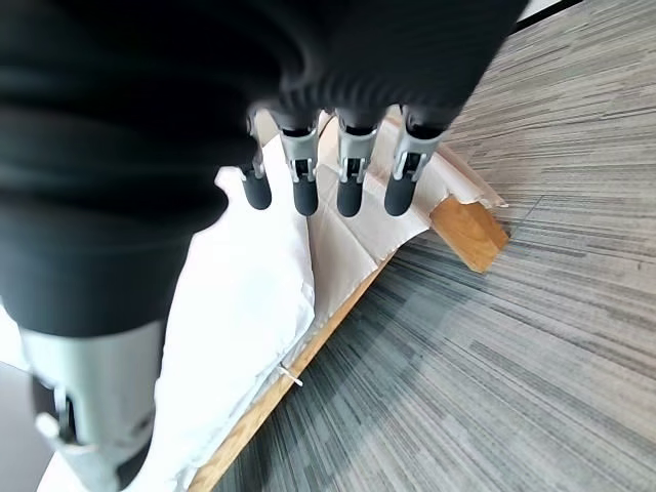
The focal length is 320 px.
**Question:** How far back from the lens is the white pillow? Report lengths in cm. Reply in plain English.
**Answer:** I'd estimate 67.1cm.

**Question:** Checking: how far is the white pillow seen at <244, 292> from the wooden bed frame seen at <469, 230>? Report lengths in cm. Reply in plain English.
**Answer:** I'd say 59.0cm.

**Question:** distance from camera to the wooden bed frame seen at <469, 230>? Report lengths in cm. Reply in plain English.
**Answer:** The depth is 83.6cm.

